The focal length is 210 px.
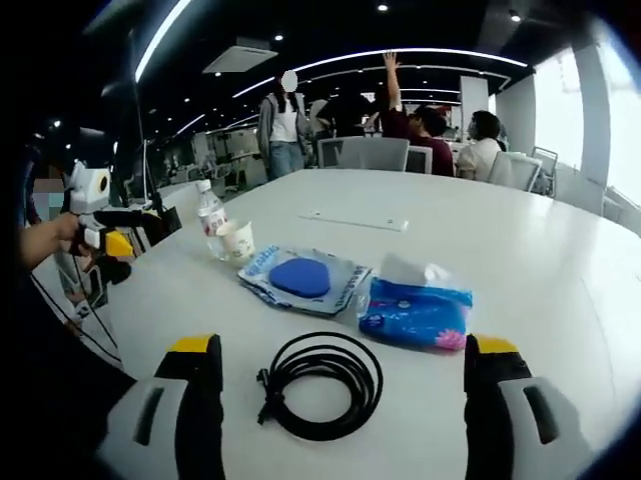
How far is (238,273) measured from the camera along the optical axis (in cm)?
35.5

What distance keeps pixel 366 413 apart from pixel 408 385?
56mm

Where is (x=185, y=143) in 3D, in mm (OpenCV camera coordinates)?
(-3891, -2591, 3937)

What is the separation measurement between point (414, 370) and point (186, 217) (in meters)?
2.425

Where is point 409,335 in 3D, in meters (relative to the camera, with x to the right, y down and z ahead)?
(0.085, 0.108, 0.223)

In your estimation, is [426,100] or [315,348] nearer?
[315,348]

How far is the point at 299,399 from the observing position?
178mm

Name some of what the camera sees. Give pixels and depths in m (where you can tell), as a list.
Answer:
- black cable (321,384)
- tissue pack (419,310): 0.237 m
- flat white strip (357,221): 0.538 m

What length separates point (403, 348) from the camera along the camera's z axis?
0.225 metres

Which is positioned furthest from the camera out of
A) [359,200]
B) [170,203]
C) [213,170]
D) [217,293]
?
[213,170]

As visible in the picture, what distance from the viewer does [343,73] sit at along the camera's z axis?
3924 millimetres

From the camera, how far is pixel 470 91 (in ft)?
10.515

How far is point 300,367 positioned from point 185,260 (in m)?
0.440

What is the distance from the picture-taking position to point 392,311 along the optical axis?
24.5 centimetres

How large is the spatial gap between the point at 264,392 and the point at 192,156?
5942 mm

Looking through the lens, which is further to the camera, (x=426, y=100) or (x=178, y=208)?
(x=426, y=100)

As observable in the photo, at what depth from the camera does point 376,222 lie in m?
0.524

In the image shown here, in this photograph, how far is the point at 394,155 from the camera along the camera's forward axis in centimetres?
107.4
